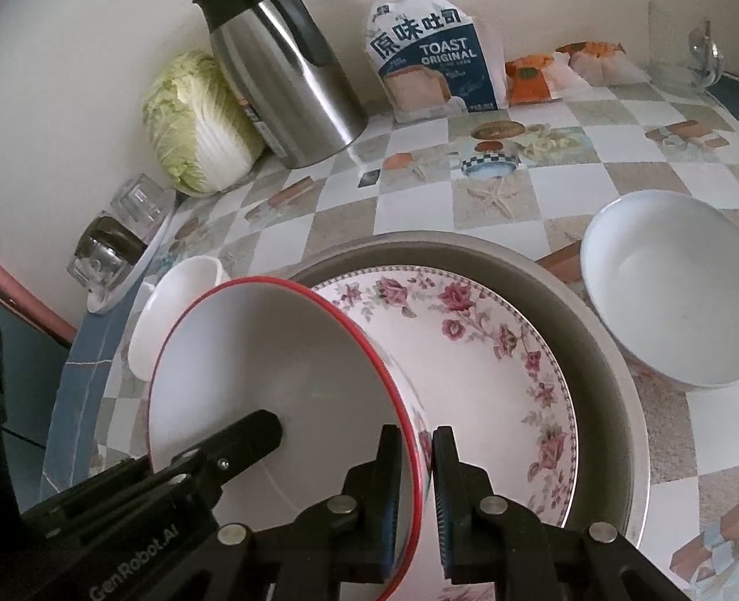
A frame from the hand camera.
Question: Out of the spot at pixel (558,107) and the spot at pixel (674,536), which is closer in?
Answer: The spot at pixel (674,536)

Question: Out of the spot at pixel (517,206) and the spot at pixel (301,199), which is closer in?
Answer: The spot at pixel (517,206)

Question: Out of the spot at pixel (280,77) and the spot at pixel (211,198), which is closer in?
Answer: The spot at pixel (280,77)

